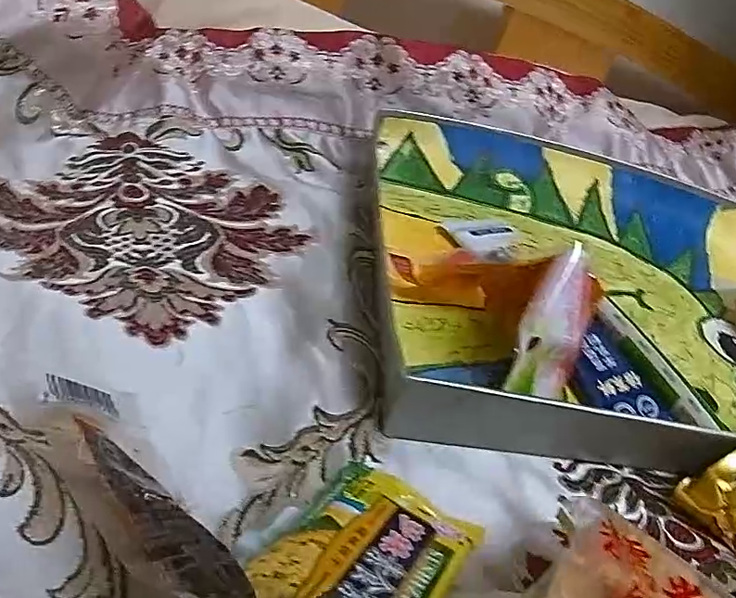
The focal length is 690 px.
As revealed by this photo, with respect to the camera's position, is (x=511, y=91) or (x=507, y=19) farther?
(x=507, y=19)

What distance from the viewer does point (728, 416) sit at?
33.3cm

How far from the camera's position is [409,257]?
353 mm

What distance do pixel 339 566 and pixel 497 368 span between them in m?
0.15

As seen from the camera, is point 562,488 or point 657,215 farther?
point 657,215

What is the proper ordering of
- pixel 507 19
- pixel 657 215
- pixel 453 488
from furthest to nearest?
pixel 507 19 → pixel 657 215 → pixel 453 488

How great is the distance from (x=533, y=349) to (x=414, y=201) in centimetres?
16.8

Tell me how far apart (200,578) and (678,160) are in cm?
56.7

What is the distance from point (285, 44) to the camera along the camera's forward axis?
0.44 m

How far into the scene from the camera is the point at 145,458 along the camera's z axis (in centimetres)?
20.8

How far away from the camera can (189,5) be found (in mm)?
442

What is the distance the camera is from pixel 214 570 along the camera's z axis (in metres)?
0.14

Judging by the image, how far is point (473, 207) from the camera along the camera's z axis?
0.43m

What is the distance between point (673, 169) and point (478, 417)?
0.39m

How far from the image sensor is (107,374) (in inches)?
9.16

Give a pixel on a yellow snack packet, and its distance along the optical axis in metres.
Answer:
[382, 554], 0.198 metres

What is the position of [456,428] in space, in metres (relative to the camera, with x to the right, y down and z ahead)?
(0.035, 0.050, 0.266)

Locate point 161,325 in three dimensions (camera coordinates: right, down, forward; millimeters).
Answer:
(-80, 9, 261)
